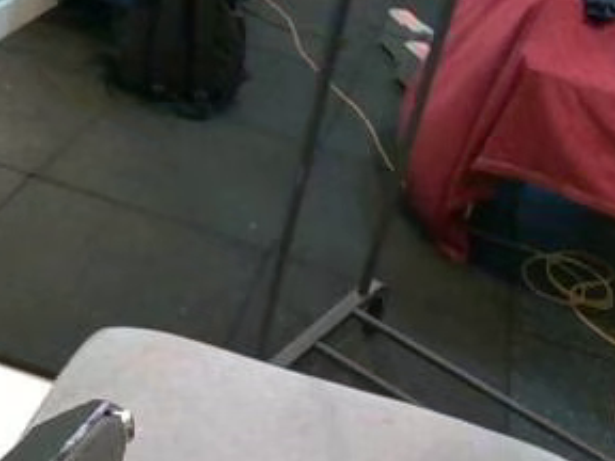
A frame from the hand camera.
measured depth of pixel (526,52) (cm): 141.5
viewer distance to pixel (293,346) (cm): 110.1
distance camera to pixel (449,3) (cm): 101.9
